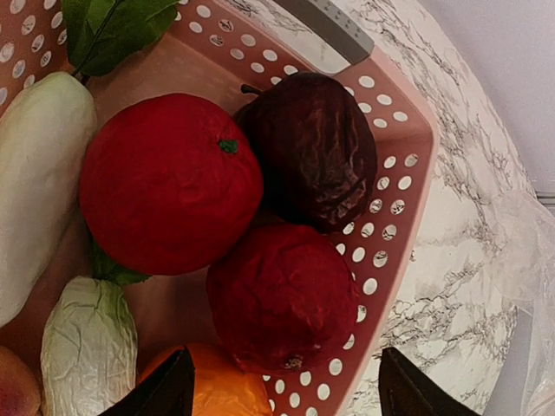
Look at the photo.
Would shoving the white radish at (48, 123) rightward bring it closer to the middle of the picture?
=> yes
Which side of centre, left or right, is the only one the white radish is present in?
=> left
